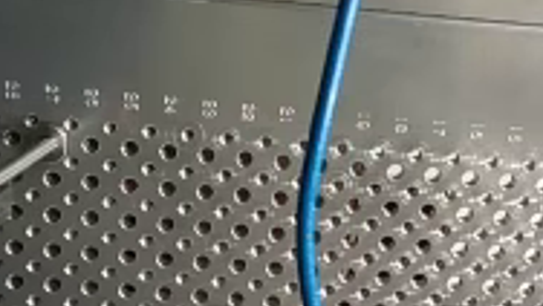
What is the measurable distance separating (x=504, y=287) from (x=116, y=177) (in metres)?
0.217

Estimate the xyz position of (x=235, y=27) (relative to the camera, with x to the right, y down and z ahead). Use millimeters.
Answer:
(-18, -62, 445)

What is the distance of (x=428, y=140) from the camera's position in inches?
17.76

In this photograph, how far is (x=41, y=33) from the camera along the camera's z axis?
1.481 ft

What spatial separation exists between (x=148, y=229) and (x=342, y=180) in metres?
0.107

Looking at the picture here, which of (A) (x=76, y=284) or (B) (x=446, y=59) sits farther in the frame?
(A) (x=76, y=284)

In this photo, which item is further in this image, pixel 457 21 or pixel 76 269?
pixel 76 269

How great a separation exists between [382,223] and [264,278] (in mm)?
72

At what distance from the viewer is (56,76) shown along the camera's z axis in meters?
0.456

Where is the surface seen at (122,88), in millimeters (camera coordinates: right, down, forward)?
(-75, -32, 455)

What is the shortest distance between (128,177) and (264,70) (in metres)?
0.092

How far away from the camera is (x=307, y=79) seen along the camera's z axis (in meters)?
0.448

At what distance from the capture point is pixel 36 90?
0.458 metres

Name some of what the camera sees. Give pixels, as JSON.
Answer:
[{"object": "cable", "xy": [319, 154]}]

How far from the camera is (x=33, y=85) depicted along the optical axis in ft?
1.500

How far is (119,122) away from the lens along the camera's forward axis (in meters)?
0.459

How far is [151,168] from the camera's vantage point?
467 mm
